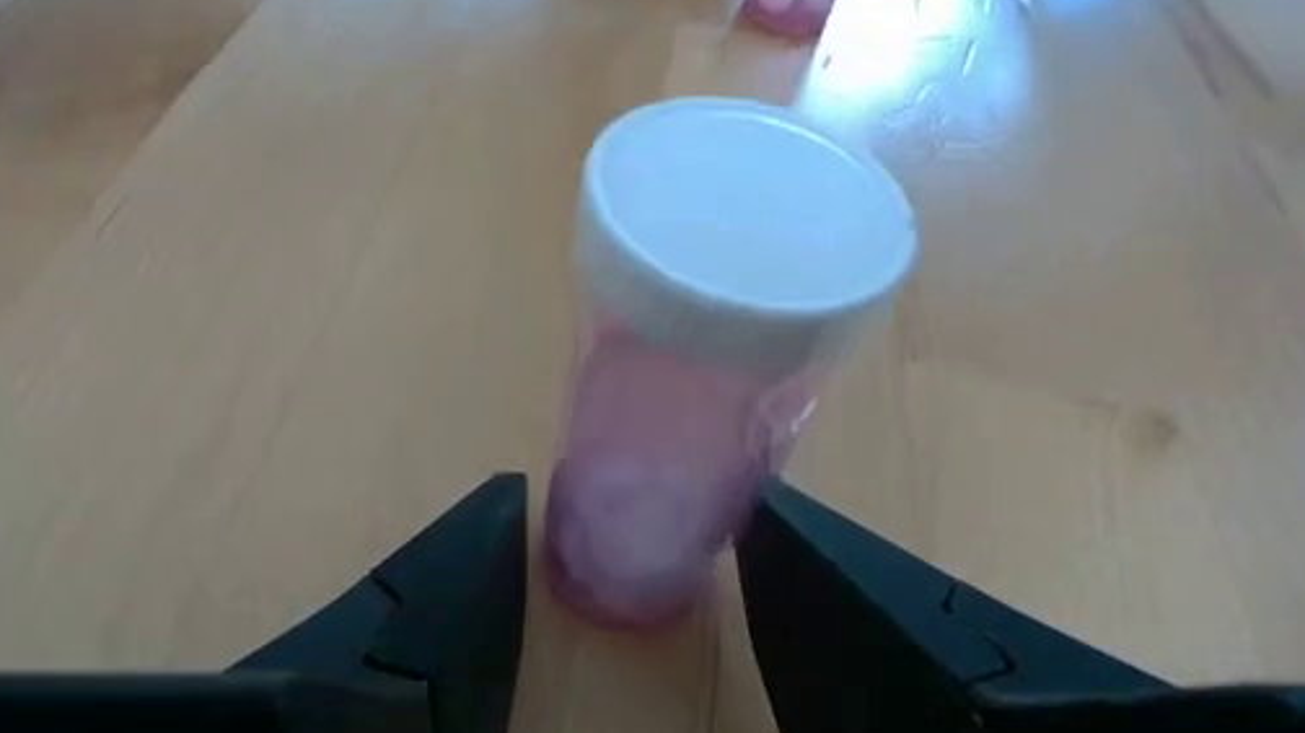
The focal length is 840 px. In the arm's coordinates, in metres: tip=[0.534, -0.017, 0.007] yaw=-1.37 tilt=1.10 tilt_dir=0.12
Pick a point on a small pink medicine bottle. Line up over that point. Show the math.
Small pink medicine bottle: pixel (721, 366)
Spot straight below the gripper: (635, 518)
Error right in the picture ≈ -0.002 m
Error up in the picture ≈ -0.013 m, after correcting for the viewing angle (in raw pixels, the point is above the landing spot)
Picture right, in the arm's axes = (cos(yaw), sin(yaw)) = (cos(-1.37), sin(-1.37)) = (0.199, -0.980)
Picture up, in the arm's axes = (-sin(yaw), cos(yaw)) = (0.980, 0.199)
Move = error right * picture right + error up * picture up = -0.002 * (0.199, -0.980) + (-0.013) * (0.980, 0.199) = (-0.013, -0.001) m
Goal = tip + move = (0.534, -0.017) + (-0.013, -0.001) = (0.521, -0.018) m
Length of the move = sqrt((-0.013)^2 + (-0.001)^2) = 0.013 m
Lined up before moving (within 0.02 m)? 0.013 < 0.02, so yes
